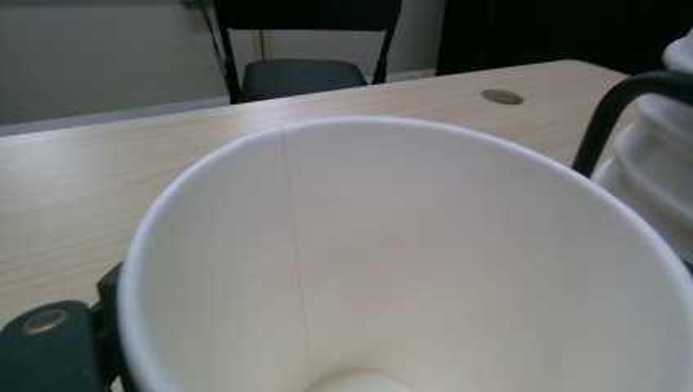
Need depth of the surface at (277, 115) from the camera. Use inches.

about 13.8 inches

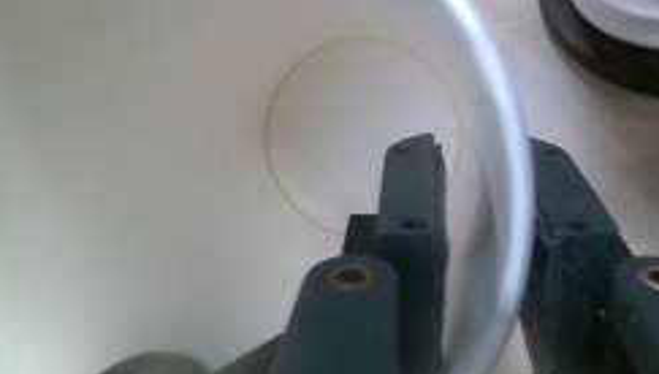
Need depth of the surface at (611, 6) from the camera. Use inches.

about 6.7 inches

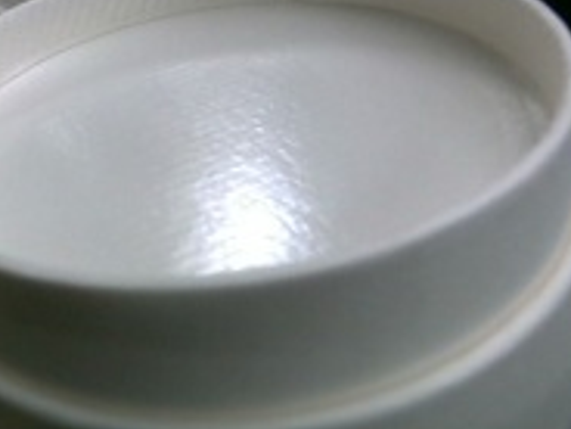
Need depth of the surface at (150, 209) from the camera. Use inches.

about 2.8 inches

